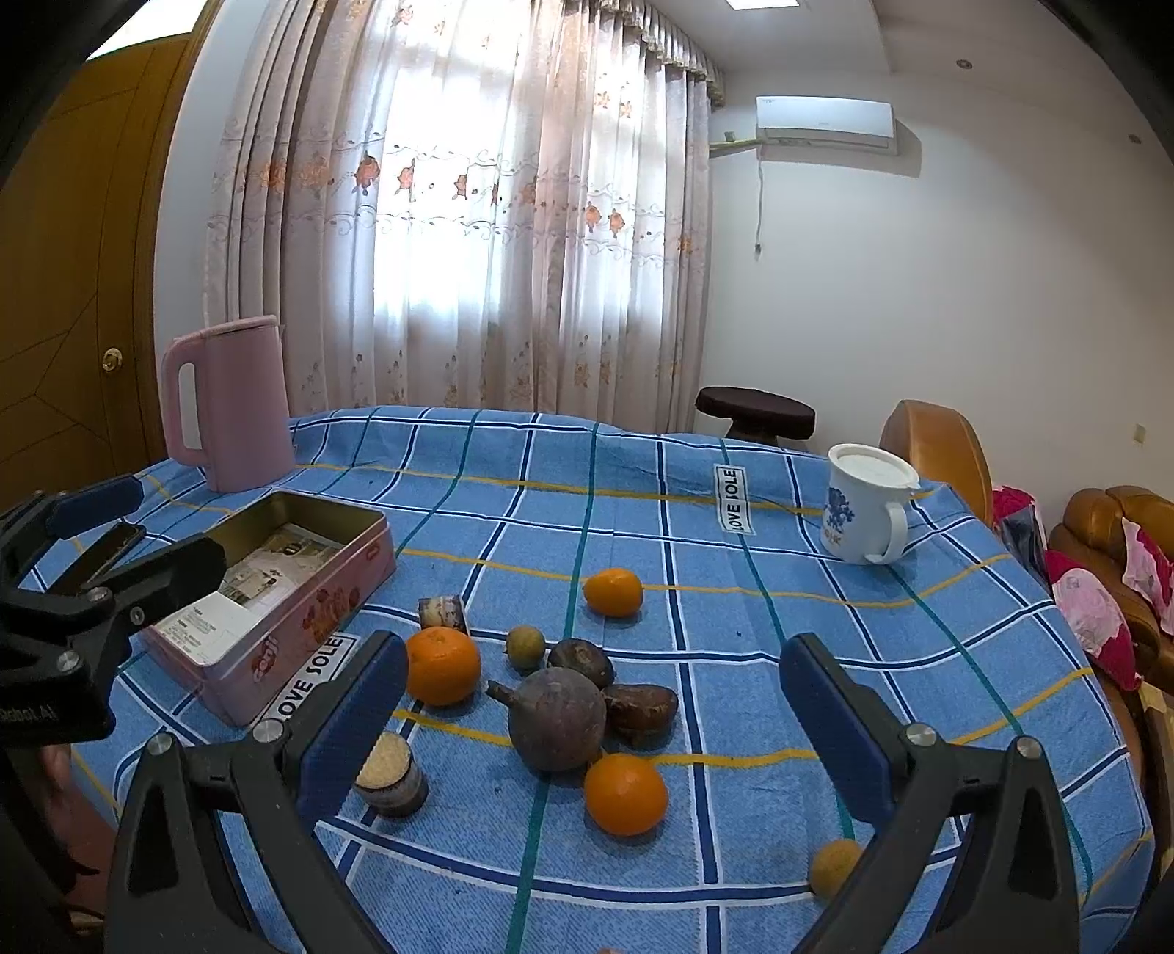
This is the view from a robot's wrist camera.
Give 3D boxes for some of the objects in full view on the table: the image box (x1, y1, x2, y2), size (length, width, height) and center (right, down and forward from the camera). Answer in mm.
- orange fruit: [584, 754, 668, 836]; [36, 31, 28]; [15, 141, 159] mm
- purple round root vegetable: [486, 667, 606, 772]; [49, 36, 45]; [-18, 119, 184] mm

